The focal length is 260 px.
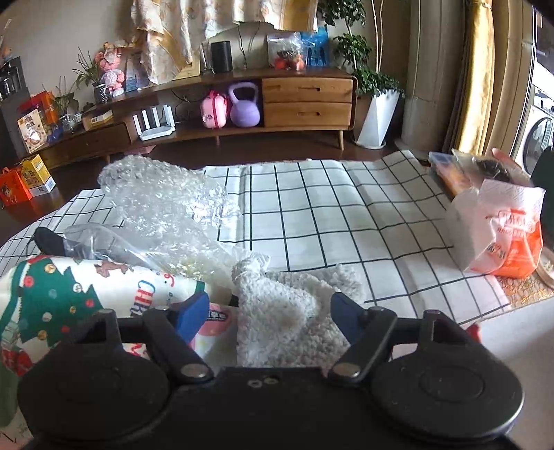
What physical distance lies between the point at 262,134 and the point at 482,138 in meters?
1.417

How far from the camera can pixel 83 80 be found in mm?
1248

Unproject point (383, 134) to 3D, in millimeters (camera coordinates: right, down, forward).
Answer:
(711, -647, 1457)

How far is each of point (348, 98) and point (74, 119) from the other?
1908 mm

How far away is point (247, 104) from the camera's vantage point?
4.290 feet

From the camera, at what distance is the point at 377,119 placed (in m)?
1.339

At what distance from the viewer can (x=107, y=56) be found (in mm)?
1137

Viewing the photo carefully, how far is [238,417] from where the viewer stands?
4.2cm

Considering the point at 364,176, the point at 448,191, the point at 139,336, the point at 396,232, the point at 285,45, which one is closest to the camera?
the point at 139,336

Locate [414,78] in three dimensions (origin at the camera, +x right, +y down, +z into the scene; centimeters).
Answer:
(86.0, -95.1, 116.2)

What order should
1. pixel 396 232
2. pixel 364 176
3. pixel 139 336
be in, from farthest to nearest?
pixel 364 176
pixel 396 232
pixel 139 336

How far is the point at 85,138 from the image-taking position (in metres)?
1.311

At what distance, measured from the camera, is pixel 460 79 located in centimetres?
94.1

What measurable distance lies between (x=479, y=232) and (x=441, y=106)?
1.444 meters

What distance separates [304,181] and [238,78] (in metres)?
1.177

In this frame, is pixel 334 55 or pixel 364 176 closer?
pixel 364 176

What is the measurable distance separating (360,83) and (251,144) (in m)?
0.771

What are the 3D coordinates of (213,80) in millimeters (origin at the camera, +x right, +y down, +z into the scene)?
(-329, -872, 1233)

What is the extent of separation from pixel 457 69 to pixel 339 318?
1.637 metres

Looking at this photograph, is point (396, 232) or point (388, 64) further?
point (388, 64)

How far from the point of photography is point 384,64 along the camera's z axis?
1226 millimetres

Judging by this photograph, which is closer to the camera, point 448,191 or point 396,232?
point 396,232

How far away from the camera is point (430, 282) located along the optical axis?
0.747 ft
